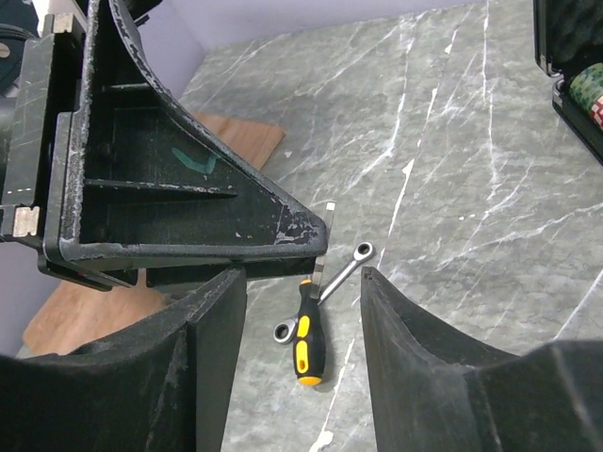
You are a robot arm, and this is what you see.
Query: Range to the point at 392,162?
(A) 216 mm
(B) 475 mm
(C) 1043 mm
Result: B
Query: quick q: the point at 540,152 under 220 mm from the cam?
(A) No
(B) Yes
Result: A
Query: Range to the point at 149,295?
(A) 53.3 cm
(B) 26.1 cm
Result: A
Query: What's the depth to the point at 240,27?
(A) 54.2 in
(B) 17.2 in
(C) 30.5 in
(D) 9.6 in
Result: C
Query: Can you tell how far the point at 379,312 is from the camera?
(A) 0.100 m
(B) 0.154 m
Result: A
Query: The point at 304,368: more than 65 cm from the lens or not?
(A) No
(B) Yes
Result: A
